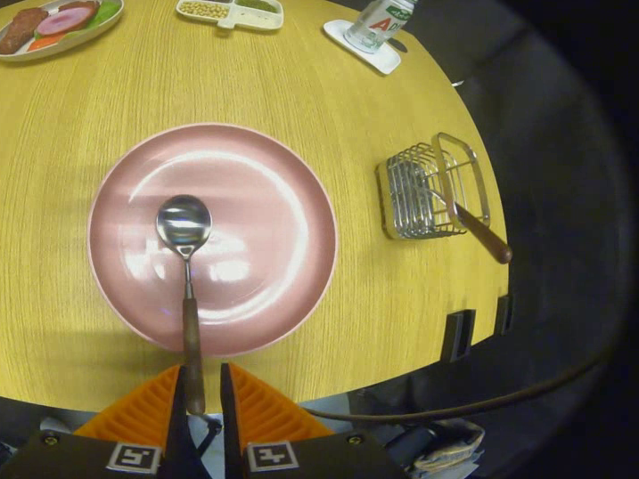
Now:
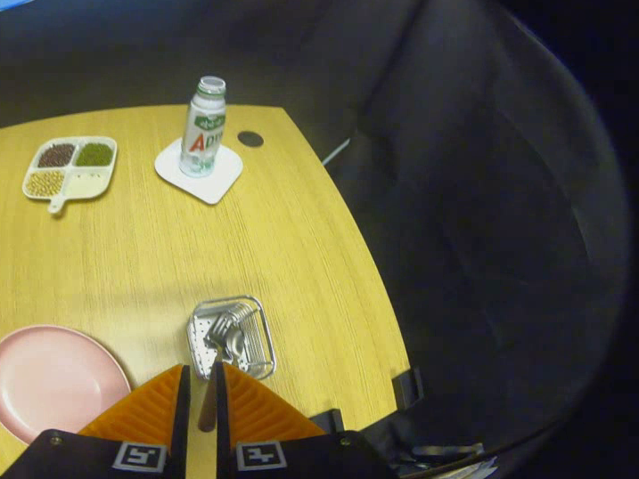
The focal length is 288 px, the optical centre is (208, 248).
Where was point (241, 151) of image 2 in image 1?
[394, 49]
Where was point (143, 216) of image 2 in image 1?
[321, 60]
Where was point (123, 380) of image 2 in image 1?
[324, 210]
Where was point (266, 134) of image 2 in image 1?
[409, 47]
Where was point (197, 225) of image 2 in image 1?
[372, 85]
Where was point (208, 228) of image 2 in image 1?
[381, 91]
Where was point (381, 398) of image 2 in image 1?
[487, 313]
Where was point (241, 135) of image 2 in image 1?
[388, 37]
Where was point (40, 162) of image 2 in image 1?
out of view
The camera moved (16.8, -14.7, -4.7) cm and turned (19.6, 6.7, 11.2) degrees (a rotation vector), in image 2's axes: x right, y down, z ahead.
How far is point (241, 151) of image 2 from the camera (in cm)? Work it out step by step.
Same point in image 1: (394, 49)
Lens distortion: too large to triangulate
Depth by eye ≈ 56.0 cm
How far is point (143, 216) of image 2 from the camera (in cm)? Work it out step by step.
Same point in image 1: (321, 60)
Lens distortion: too large to triangulate
Depth by eye ≈ 43.7 cm
